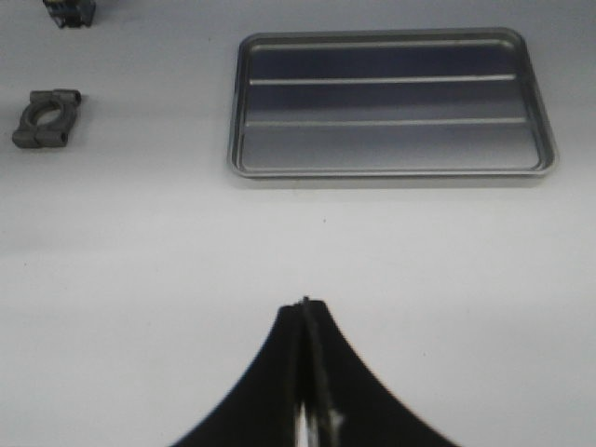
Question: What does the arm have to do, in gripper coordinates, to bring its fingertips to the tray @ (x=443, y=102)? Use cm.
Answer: right: 11.1, up: 2.5 and forward: 27.2

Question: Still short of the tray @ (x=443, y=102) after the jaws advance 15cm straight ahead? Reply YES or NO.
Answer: YES

